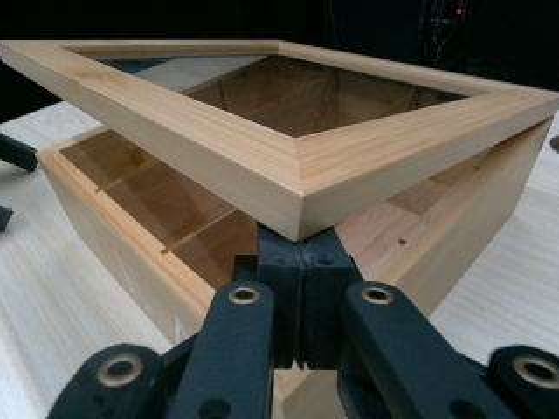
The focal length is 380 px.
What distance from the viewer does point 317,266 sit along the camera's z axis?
0.075 metres

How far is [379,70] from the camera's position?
284 mm

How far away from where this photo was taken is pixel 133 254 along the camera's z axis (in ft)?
0.534

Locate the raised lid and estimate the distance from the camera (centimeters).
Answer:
(297, 164), 9.1 centimeters

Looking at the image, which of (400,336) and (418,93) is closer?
(400,336)

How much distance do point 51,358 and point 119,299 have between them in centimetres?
4.9

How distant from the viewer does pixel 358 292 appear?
73mm

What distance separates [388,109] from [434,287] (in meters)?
0.148

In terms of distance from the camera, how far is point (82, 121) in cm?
45.1

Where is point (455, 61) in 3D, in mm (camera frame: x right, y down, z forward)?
(970, -819, 2160)

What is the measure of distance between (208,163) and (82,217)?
160mm

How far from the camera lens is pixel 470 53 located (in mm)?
2182

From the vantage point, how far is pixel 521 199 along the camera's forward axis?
29.0 cm

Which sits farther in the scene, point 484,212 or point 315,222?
point 484,212

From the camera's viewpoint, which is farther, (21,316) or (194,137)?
(21,316)

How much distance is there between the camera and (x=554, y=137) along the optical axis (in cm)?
35.9

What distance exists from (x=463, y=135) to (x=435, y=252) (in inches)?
2.05

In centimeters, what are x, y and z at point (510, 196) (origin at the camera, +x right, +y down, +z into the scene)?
(14.5, -0.8, 24.7)
